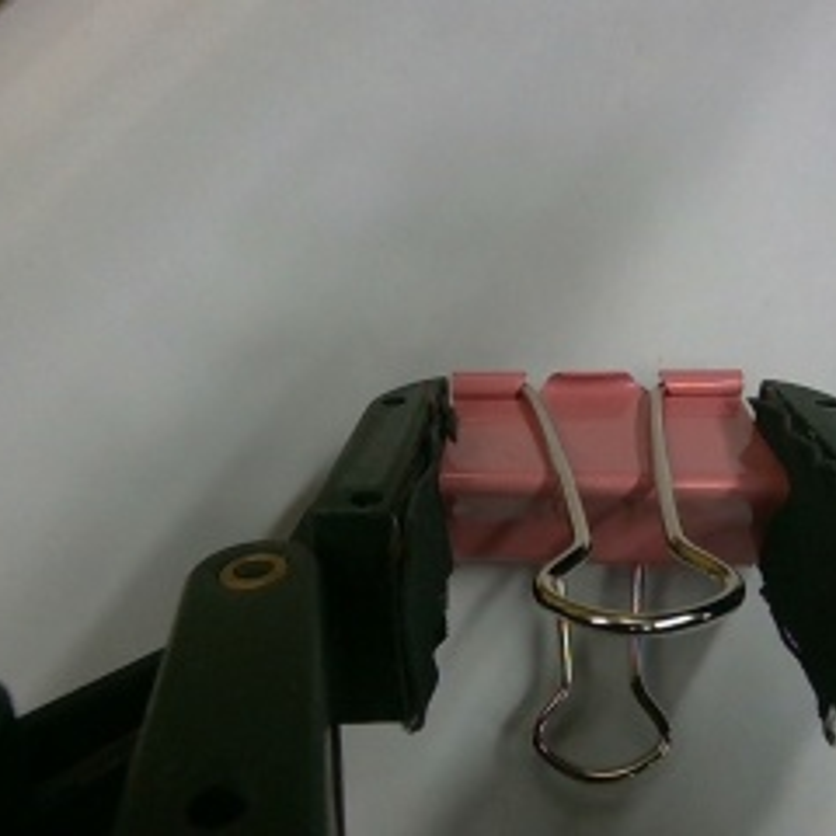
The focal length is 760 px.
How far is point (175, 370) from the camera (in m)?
0.123
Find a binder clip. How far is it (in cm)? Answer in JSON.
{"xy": [600, 471], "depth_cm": 8.3}
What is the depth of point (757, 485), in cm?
8.2
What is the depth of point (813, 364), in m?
0.125
